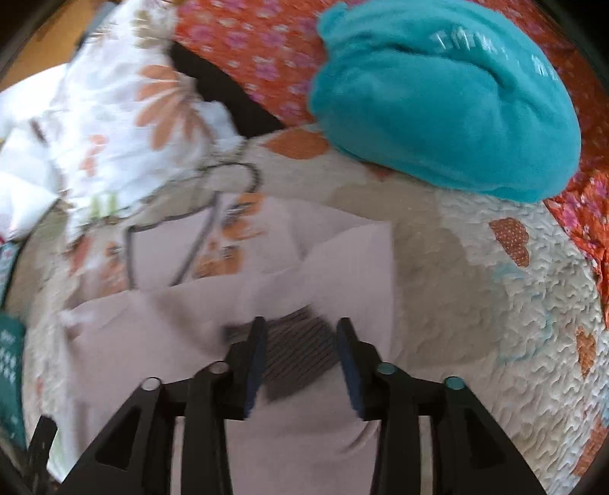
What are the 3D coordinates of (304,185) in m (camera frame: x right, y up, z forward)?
(0.004, 0.084, 0.246)

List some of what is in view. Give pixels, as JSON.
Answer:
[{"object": "garment", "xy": [267, 274]}]

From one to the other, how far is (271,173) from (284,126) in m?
0.175

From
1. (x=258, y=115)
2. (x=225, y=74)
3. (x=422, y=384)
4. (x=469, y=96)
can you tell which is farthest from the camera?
(x=258, y=115)

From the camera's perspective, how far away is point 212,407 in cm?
5.8

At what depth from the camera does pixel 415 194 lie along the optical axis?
0.701 ft

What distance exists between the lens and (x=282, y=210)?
22.3 centimetres

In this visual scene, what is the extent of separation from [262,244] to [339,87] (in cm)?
18.1

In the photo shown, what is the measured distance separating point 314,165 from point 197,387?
25.6 centimetres

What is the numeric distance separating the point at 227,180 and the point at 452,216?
0.269 meters

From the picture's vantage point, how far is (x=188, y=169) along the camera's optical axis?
0.996ft

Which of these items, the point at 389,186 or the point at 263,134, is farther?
the point at 263,134

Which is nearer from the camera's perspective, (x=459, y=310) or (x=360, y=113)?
(x=459, y=310)

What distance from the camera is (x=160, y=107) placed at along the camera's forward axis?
22.8 cm

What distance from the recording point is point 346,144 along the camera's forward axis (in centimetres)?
25.0

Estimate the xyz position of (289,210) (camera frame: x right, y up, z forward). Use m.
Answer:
(-0.011, 0.049, 0.222)

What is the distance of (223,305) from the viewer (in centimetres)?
17.6

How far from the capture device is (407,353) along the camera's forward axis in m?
0.151
